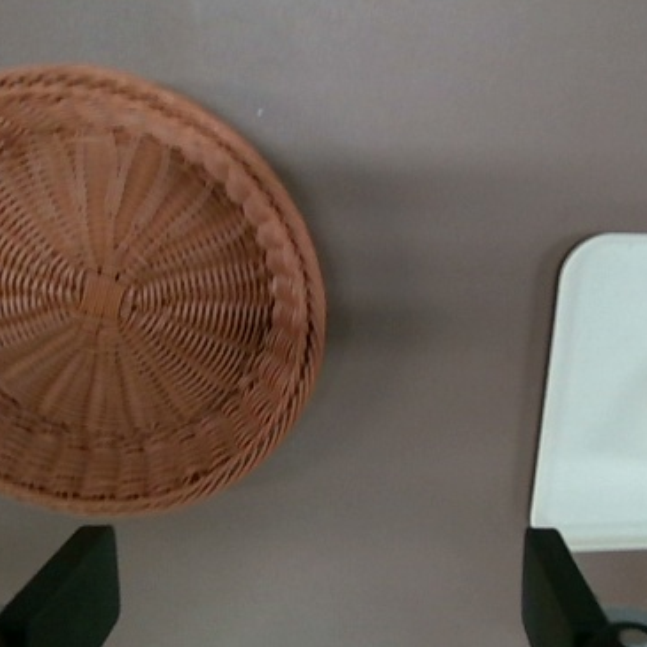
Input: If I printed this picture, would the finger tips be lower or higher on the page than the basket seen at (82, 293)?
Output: lower
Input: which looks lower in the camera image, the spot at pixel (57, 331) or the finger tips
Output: the finger tips
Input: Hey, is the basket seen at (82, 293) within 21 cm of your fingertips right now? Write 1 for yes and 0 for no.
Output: 0
